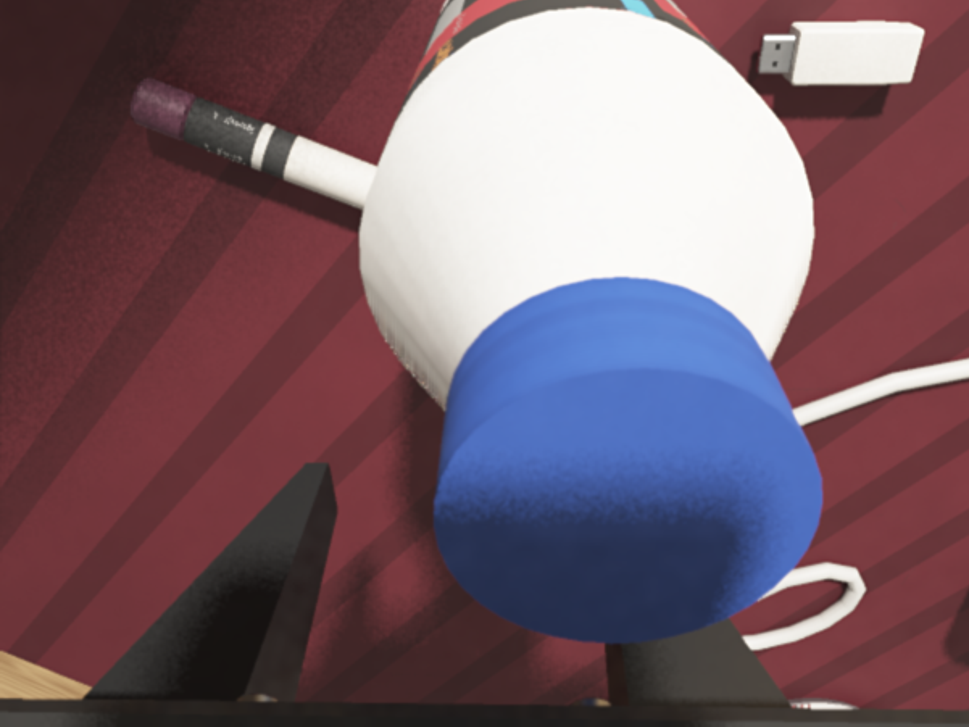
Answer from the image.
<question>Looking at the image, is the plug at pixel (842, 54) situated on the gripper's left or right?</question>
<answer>right</answer>
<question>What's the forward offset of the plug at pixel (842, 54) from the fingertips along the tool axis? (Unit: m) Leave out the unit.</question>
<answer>0.079</answer>
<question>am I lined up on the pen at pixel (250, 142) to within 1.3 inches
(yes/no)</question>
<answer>no</answer>
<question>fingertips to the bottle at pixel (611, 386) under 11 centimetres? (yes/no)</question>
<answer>yes</answer>
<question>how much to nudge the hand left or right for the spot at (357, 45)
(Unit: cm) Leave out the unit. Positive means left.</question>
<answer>2.8</answer>
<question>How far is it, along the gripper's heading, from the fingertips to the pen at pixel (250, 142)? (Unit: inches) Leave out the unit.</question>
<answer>2.9</answer>
